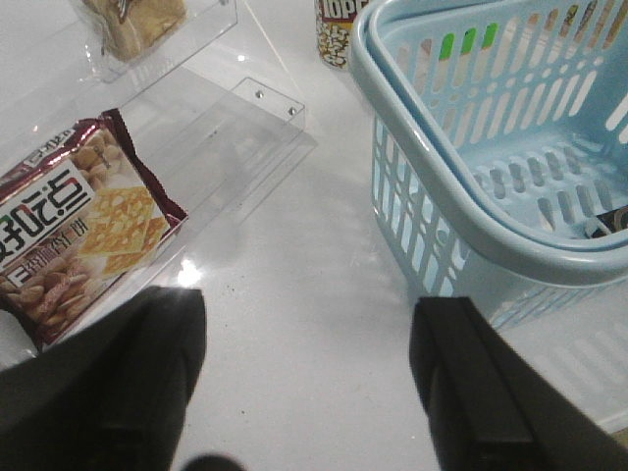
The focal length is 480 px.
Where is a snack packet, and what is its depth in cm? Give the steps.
Pixel: (88, 215)
Edge pixels: (24, 159), (116, 278)
Size in pixels = sqrt((116 - 24)^2 + (278 - 159)^2) = 150 px
Actual size ≈ 10.9 cm
Depth = focal length * actual size / size in pixels = 480 * 10.9 / 150 = 34.9 cm
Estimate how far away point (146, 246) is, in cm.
39.7
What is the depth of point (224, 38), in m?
0.612
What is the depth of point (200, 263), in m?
0.422
